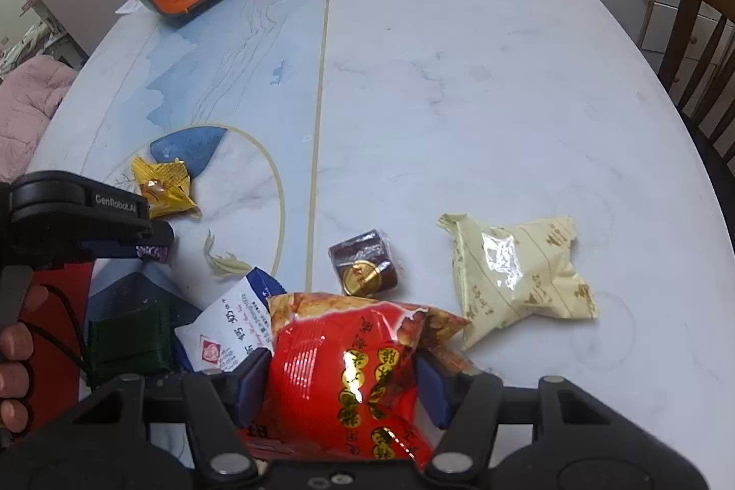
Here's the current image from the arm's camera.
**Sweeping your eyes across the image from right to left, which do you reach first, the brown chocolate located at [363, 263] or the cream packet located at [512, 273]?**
the cream packet

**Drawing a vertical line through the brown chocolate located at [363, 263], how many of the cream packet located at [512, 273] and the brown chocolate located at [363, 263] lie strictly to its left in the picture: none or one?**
none

